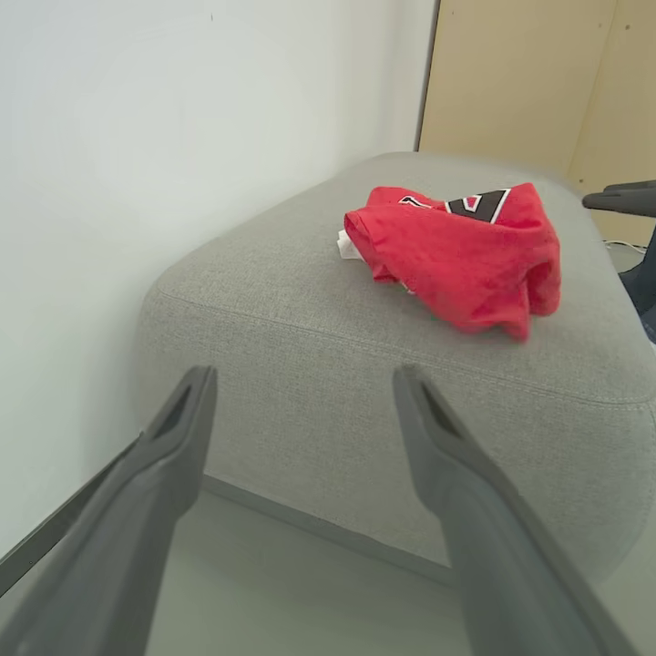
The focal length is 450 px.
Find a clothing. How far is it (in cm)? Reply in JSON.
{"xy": [466, 249], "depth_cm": 34.3}
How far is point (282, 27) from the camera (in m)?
0.676
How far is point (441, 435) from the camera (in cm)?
8.7
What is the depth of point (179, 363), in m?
0.447
